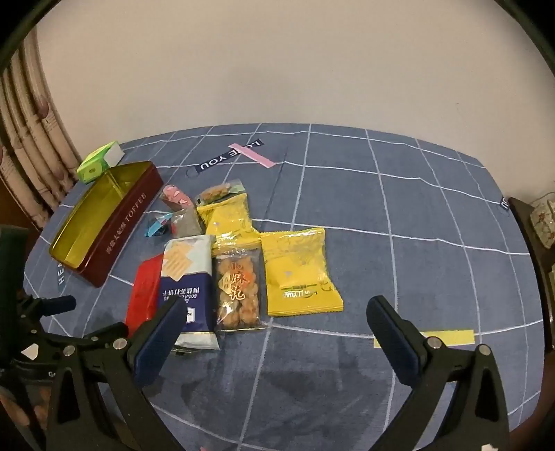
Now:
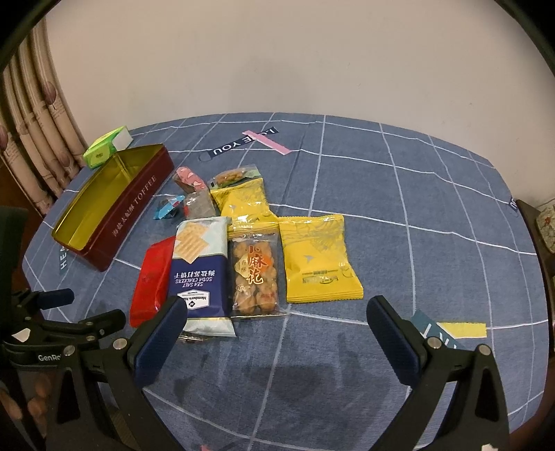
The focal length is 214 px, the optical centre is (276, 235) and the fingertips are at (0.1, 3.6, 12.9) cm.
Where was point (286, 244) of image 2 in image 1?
[267, 260]
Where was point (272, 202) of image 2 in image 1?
[256, 217]
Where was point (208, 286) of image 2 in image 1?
[194, 303]
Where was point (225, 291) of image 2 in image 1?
[209, 307]
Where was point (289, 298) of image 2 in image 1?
[270, 312]
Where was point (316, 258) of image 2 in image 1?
[295, 273]
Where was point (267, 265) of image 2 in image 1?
[248, 281]
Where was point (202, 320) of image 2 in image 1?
[189, 334]
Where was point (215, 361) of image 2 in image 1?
[203, 372]
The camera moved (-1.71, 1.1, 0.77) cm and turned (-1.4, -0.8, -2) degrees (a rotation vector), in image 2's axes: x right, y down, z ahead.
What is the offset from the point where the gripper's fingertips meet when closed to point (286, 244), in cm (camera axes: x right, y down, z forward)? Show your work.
Match in image 1: (267, 260)
Lens distortion: small
With the camera's turn undone = (267, 260) rotated by (1.4, 0.8, 2) degrees = (269, 254)
Disparity in x = 269 - 286 = -17 px
Pixels from centre = 269 - 276 = -7 px
Depth = (focal length × move right - pixels from centre × move ahead) / disparity = (214 × (-1.71) - (-7) × 0.77) / (-17) = (-365.94 - (-5.39)) / (-17) = -360.55 / (-17) = 21.2 cm
Right of the camera = (x - centre x) × depth / focal length = (286 - 276) × 21.2 / 214 = 1.0 cm
Down from the camera = (y - centre y) × depth / focal length = (244 - 235) × 21.2 / 214 = 0.9 cm
From the fingertips = (right, down, depth) - fingertips = (1.0, 0.9, 21.2) - (0.1, 3.6, 12.9) = (0.9, -2.7, 8.3) cm
If I closed now, would that point be between the fingertips? no
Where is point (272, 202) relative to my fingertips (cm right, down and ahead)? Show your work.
Match in image 1: (256, 217)
Lens distortion: too large to triangulate
Estimated depth ≈ 26.9 cm
Right of the camera = (x - centre x) × depth / focal length = (272 - 276) × 26.9 / 214 = -0.5 cm
Down from the camera = (y - centre y) × depth / focal length = (202 - 235) × 26.9 / 214 = -4.1 cm
From the fingertips = (right, down, depth) - fingertips = (-0.5, -4.1, 26.9) - (0.1, 3.6, 12.9) = (-0.6, -7.7, 14.0) cm
If I closed now, would that point be between the fingertips? no
